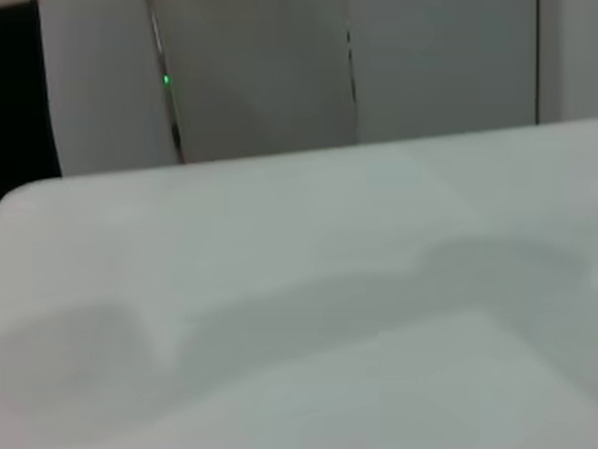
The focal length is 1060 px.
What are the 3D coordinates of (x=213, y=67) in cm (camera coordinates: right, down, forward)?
(-12.6, -23.3, 161.9)

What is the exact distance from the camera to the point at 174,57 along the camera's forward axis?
5.260ft

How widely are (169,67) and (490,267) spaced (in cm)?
110.3

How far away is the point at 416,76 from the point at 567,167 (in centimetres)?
99.2

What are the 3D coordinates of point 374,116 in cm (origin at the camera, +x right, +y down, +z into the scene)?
(11.9, -17.0, 168.6)

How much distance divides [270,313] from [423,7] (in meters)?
1.134

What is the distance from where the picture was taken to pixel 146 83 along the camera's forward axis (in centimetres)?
160.6

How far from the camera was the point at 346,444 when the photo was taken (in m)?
0.457

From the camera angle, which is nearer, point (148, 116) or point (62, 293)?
point (62, 293)

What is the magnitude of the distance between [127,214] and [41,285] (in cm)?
8.7

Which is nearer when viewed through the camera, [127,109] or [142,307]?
[142,307]

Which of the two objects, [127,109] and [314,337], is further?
[127,109]

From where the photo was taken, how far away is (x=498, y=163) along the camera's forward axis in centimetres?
69.6

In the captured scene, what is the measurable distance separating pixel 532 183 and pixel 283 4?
99.0 centimetres

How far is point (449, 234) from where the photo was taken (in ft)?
2.022

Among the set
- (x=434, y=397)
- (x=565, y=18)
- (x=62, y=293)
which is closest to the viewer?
(x=434, y=397)

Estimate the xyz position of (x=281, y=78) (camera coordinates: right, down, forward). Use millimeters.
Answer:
(-26, -222, 1641)

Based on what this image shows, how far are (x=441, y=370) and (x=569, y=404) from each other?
0.063m

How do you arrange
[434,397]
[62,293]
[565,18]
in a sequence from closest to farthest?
[434,397], [62,293], [565,18]

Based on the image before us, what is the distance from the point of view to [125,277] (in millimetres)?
602

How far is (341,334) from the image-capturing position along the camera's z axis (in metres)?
0.533

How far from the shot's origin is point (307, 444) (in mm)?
459

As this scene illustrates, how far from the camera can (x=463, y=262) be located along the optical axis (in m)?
0.586
